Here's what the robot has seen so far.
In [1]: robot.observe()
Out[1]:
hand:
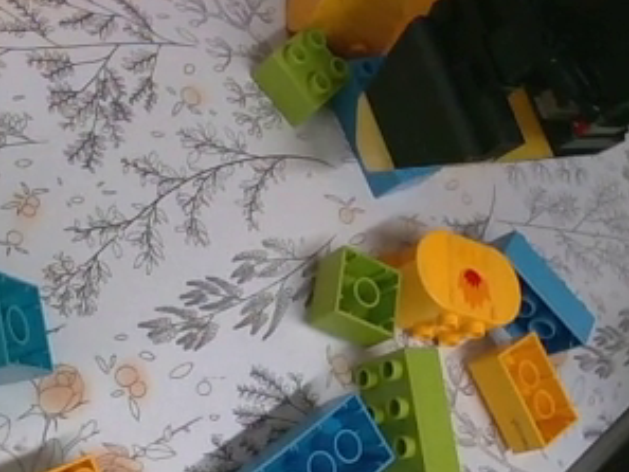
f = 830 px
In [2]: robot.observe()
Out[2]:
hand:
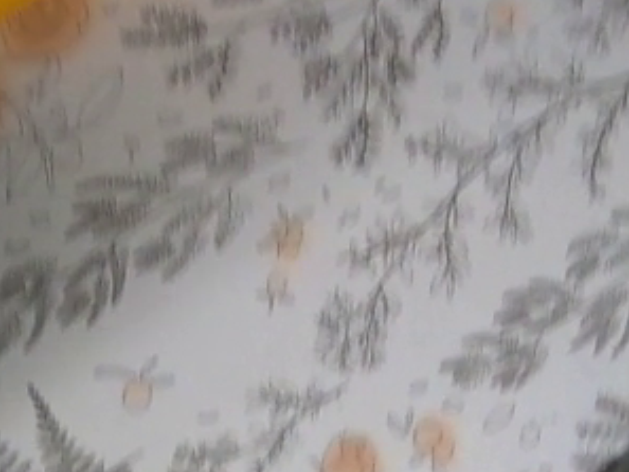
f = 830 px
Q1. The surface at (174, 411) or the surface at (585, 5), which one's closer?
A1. The surface at (174, 411).

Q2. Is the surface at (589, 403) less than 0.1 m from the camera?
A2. No.

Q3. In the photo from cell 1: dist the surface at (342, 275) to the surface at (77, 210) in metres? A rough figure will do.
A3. About 0.11 m.

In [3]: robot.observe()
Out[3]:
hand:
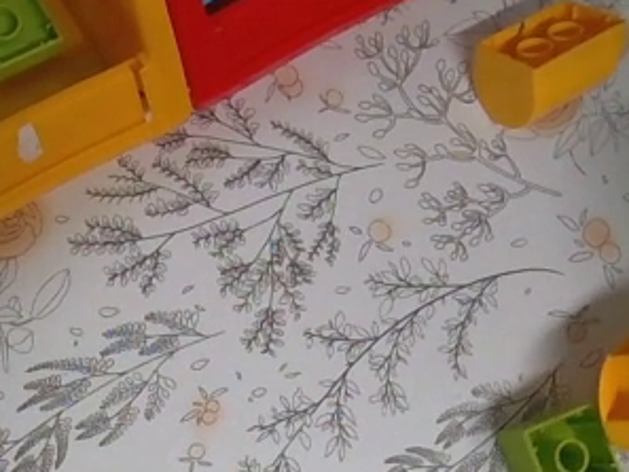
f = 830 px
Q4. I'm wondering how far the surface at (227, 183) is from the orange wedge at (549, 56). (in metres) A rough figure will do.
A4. About 0.13 m.

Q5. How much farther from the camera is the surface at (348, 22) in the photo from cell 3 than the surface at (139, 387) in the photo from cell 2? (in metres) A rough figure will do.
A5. 0.08 m.

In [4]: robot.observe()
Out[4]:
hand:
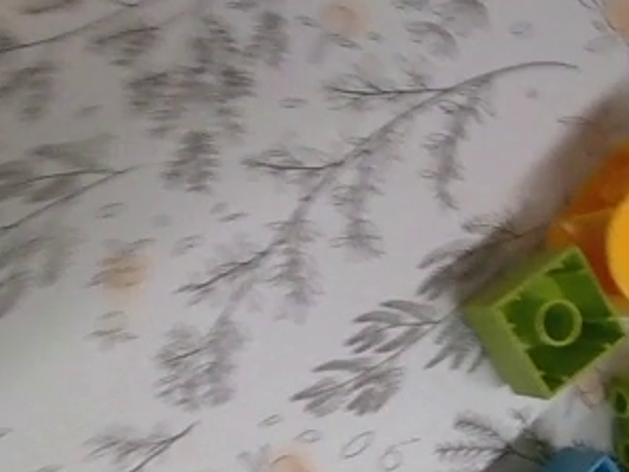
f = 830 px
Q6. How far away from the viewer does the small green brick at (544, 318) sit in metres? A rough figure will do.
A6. About 0.25 m.

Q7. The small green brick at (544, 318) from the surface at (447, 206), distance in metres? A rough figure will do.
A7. About 0.04 m.

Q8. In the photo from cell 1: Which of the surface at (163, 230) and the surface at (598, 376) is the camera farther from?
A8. The surface at (598, 376).

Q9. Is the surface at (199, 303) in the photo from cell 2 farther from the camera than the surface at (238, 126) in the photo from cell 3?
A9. No.

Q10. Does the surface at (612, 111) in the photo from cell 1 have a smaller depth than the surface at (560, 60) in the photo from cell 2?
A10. No.

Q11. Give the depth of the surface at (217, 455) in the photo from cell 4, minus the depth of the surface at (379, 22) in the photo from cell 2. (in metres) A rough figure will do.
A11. -0.04 m.

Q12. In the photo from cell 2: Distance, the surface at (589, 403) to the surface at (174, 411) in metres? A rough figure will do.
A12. About 0.13 m.

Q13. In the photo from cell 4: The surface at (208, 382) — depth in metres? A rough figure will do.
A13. About 0.23 m.

